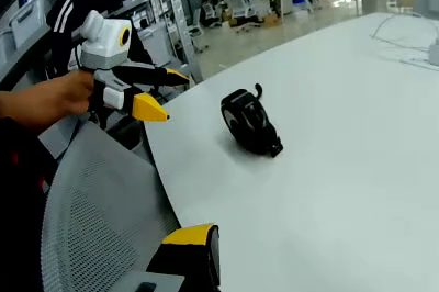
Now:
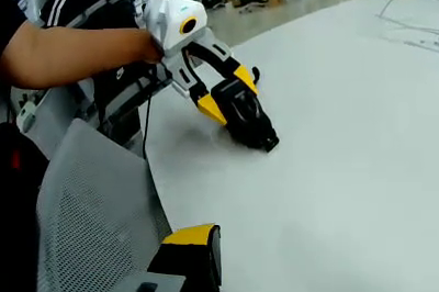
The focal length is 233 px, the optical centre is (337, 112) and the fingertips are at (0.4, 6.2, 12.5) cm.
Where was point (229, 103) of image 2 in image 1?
[239, 113]
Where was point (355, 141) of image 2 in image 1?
[352, 149]
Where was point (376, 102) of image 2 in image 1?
[371, 114]
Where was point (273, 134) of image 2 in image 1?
[278, 142]
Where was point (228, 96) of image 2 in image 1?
[238, 106]
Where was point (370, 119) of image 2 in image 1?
[365, 129]
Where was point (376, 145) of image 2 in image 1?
[372, 152]
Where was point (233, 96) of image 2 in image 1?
[243, 106]
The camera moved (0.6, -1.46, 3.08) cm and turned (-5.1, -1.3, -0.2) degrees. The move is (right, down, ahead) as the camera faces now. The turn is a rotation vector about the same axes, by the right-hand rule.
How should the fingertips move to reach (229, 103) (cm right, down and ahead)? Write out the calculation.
In image 1: (239, 113)
Lens distortion: small
Corrected for the turn = (239, 113) rotated by (5.1, 1.3, 0.2) degrees = (245, 92)
Shift in x = 245 - 229 = 16 px
Pixels from centre = 245 - 337 = -92 px
Depth = (focal length * move right - pixels from centre * move ahead) / shift = (233 * 0.6 - (-92) * 3.08) / 16 = (139.8 - (-283.36)) / 16 = 423.16 / 16 = 26.4 cm
Right of the camera ~ -13.2 cm
Down from the camera ~ -1.1 cm
Offset = (right, down, depth) - fingertips = (-13.2, -1.1, 26.4) - (0.4, 6.2, 12.5) = (-13.6, -7.3, 13.9) cm
Between the fingers? no
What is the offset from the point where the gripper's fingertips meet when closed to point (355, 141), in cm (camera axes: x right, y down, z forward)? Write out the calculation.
In image 1: (352, 149)
Lens distortion: small
Corrected for the turn = (352, 149) rotated by (5.1, 1.3, 0.2) degrees = (357, 128)
Shift in y = 128 - 141 = -13 px
Pixels from centre = 128 - 112 = 16 px
Depth = (focal length * move down - pixels from centre * move ahead) / shift = (233 * (-1.46) - 16 * 3.08) / (-13) = (-340.18 - 49.28) / (-13) = -389.46 / (-13) = 30.0 cm
Right of the camera ~ 2.2 cm
Down from the camera ~ 3.6 cm
Offset = (right, down, depth) - fingertips = (2.2, 3.6, 30.0) - (0.4, 6.2, 12.5) = (1.8, -2.6, 17.5) cm
Between the fingers? no
